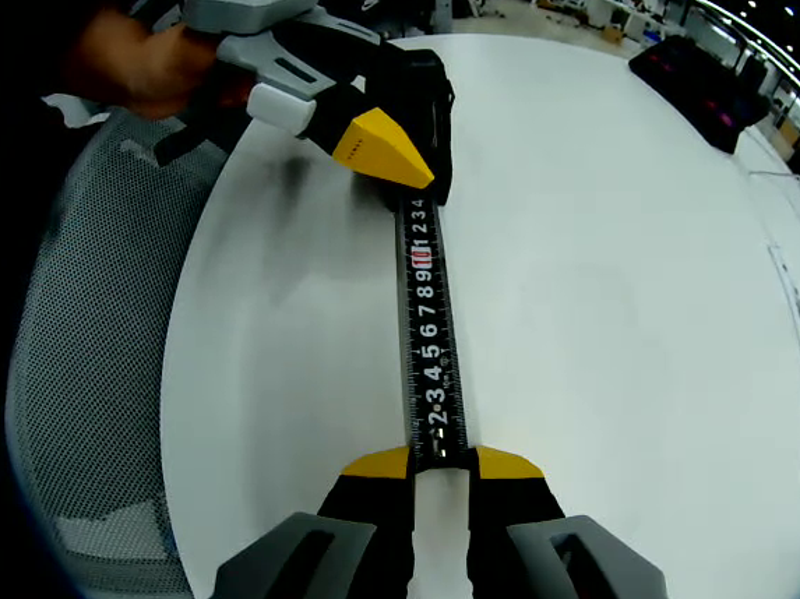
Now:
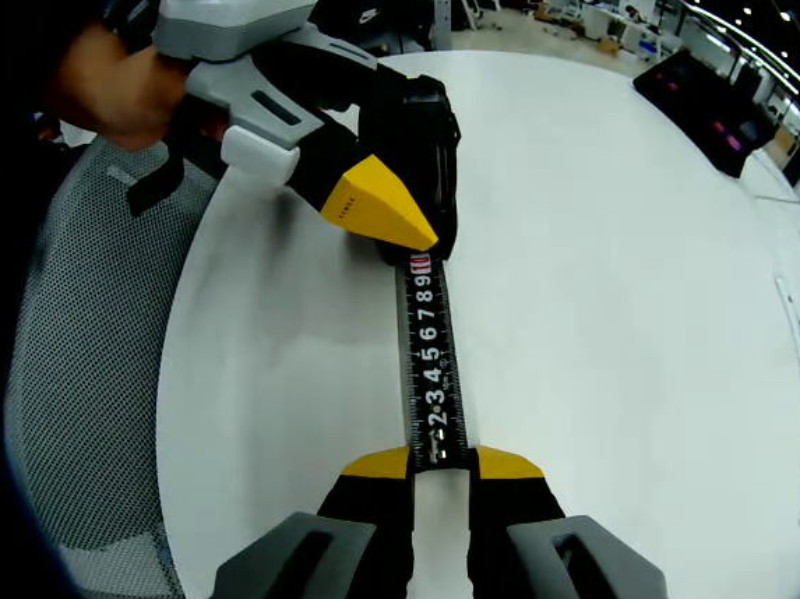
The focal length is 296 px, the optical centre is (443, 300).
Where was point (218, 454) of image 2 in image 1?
[220, 397]
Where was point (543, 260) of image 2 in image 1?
[533, 212]
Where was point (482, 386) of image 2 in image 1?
[474, 319]
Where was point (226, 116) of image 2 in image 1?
[253, 77]
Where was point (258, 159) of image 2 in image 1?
[281, 110]
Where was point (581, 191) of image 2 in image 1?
[571, 156]
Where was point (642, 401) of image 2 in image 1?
[632, 344]
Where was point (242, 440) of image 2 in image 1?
[244, 380]
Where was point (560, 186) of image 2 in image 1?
[551, 150]
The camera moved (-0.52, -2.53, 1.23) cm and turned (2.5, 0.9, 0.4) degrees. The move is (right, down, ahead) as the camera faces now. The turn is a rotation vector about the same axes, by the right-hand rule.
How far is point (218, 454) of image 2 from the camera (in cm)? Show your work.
Match in image 1: (220, 397)
Lens distortion: too large to triangulate
Estimated depth ≈ 12.1 cm
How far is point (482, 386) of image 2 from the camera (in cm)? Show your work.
Match in image 1: (474, 319)
Lens distortion: small
Without the rotation = (474, 319) rotated by (-2.5, -0.9, -0.4) degrees = (470, 332)
Disparity in y = 332 − 386 = -54 px
Pixels from centre = 332 − 300 = 32 px
Depth = (focal length × move down − pixels from centre × move ahead) ÷ disparity = (296 × (-2.53) − 32 × 1.23) ÷ (-54) = (-748.88 − 39.36) ÷ (-54) = -788.24 ÷ (-54) = 14.6 cm
